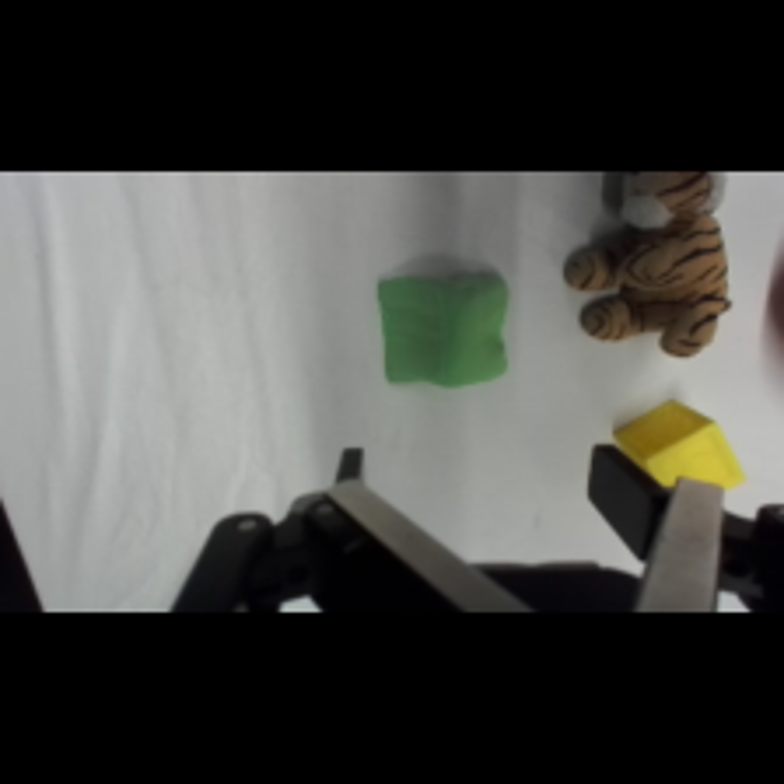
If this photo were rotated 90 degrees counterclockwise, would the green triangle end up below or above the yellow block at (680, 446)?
below
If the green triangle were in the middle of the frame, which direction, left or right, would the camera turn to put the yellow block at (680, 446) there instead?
right
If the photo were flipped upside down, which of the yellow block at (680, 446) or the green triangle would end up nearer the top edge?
the yellow block
